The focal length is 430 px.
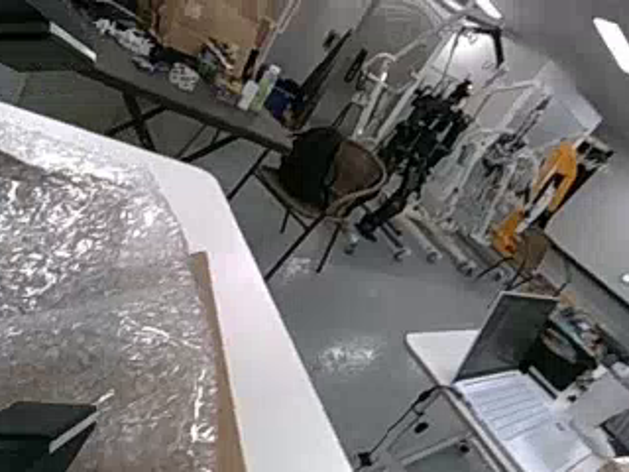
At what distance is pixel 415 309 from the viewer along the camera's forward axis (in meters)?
3.02

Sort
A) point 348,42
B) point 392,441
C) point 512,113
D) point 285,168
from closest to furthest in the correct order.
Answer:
point 392,441
point 285,168
point 348,42
point 512,113

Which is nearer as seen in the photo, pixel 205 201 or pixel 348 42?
pixel 205 201

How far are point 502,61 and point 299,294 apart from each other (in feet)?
7.19

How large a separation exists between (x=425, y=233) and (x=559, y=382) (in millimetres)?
3287

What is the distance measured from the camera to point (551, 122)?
6.65 metres

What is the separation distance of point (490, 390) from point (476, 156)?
13.681ft

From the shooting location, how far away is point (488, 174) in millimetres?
3849

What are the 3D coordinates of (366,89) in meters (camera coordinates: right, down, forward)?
(0.432, -1.225, 3.564)

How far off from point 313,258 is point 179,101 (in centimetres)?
163.2

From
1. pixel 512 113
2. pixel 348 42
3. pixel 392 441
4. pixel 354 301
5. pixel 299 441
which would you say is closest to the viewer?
pixel 299 441

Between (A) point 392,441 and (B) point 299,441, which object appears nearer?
(B) point 299,441

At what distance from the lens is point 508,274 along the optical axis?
16.895 feet

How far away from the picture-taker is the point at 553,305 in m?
1.11

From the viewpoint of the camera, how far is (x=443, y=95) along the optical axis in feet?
9.95

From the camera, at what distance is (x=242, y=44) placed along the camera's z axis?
70.97 inches

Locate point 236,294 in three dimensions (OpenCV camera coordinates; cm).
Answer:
(-11.0, 8.2, 60.1)

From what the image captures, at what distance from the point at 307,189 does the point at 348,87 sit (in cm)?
298.9

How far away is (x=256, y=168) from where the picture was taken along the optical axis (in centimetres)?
216.1

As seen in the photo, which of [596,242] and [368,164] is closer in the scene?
[368,164]

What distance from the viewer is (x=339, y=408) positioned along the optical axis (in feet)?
6.08

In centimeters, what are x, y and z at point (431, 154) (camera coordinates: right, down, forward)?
(88.0, -61.7, 323.4)

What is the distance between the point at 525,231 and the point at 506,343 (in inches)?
139.06
